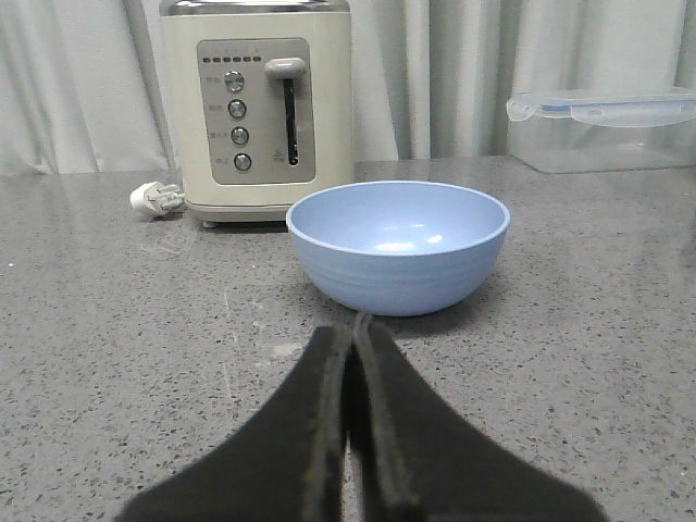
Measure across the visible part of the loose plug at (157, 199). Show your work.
Actual size ≈ 3.2 cm
Edge pixels: (157, 182), (157, 215)
Size in pixels = 215 − 182 = 33 px
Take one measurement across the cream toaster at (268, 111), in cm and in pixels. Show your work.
Actual size ≈ 13.9 cm
Edge pixels: (174, 113), (350, 110)
Size in pixels = √((350 − 174)² + (113 − 110)²) = 176 px
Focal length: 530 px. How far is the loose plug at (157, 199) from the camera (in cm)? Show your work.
Depth = focal length × actual size / size in pixels = 530 × 3.2 / 33 = 51.4 cm
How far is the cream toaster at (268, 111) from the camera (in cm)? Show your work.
Depth = focal length × actual size / size in pixels = 530 × 13.9 / 176 = 41.9 cm
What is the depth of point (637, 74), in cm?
67.8
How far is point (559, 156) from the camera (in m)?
0.588
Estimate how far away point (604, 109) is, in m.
0.565
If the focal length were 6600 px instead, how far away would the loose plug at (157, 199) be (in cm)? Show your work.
Depth = focal length × actual size / size in pixels = 6600 × 3.2 / 33 = 640.0 cm
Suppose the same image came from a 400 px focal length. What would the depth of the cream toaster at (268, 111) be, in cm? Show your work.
Depth = focal length × actual size / size in pixels = 400 × 13.9 / 176 = 31.6 cm
